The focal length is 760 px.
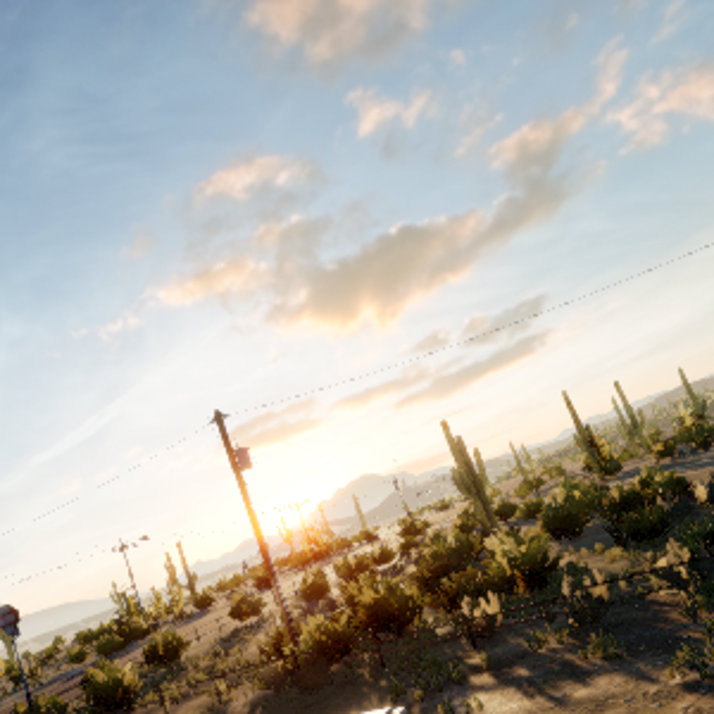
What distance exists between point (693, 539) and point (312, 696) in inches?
430

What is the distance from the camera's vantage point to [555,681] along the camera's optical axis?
14.4 meters

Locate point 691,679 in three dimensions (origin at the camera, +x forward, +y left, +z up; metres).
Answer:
(12.52, -4.92, -5.06)

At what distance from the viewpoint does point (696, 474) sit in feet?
167

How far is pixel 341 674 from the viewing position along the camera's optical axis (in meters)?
20.5

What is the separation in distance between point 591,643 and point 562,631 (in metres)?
1.90

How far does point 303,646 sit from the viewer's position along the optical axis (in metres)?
21.4

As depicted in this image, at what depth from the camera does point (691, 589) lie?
18609 millimetres

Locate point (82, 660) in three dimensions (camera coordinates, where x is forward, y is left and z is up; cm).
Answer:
(4951, 1958, -2187)

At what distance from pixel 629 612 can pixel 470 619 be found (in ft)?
11.4

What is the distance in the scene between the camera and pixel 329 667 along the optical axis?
2169cm

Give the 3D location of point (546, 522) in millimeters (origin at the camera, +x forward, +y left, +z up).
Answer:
(35873, -7955, -7736)

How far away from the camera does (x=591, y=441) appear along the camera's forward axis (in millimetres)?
77166

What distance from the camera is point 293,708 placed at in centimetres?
1808

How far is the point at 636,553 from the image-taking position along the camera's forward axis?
25.7m
